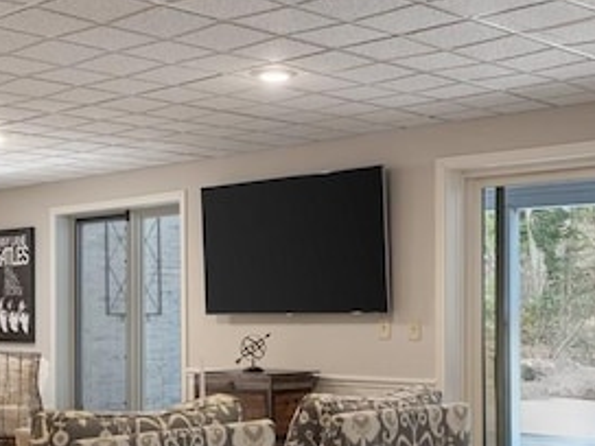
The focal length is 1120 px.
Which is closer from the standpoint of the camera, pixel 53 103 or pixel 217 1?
pixel 217 1

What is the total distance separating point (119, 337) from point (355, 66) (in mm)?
4243

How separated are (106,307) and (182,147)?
2.07 m

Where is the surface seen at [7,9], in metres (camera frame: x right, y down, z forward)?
(-1.02, -0.75, 3.95)

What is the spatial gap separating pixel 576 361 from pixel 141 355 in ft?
11.5

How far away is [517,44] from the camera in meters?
4.70

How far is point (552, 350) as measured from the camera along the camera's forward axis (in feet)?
20.7

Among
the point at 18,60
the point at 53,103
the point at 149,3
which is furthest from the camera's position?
the point at 53,103

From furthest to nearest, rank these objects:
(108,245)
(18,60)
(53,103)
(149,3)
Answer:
(108,245) → (53,103) → (18,60) → (149,3)

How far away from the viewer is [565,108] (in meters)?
6.07

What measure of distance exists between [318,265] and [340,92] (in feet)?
5.32

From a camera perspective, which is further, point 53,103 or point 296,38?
point 53,103

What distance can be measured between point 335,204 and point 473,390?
1368 mm

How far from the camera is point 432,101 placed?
5846 millimetres

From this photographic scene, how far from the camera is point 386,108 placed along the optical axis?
6.02 m

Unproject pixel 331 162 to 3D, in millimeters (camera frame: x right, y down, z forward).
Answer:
(202, -366, 7006)

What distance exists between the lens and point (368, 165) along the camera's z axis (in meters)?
6.82

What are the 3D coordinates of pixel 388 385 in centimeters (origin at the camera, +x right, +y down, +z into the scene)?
(53, 96, 665)

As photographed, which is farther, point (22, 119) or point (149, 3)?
point (22, 119)

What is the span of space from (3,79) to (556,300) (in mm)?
3223

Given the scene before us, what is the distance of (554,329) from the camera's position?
20.7 ft

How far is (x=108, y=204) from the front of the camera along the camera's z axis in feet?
27.3

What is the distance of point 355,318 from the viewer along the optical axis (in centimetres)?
684
